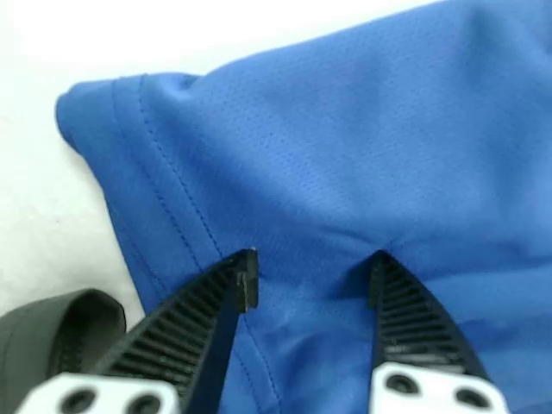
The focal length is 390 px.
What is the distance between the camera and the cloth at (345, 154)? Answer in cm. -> 11.4
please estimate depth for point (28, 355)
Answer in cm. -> 10.9
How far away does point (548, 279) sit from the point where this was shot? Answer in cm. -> 12.4
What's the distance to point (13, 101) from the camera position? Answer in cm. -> 11.9
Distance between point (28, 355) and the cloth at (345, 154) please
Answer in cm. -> 10.7
